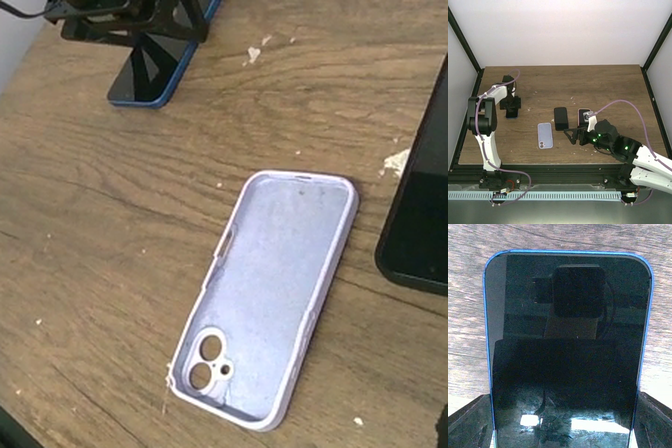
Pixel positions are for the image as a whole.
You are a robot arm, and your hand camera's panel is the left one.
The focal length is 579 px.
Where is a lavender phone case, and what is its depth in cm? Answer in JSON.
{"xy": [268, 291], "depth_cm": 33.9}
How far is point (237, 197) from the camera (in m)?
0.39
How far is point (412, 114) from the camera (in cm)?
33.9
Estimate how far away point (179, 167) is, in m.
0.44
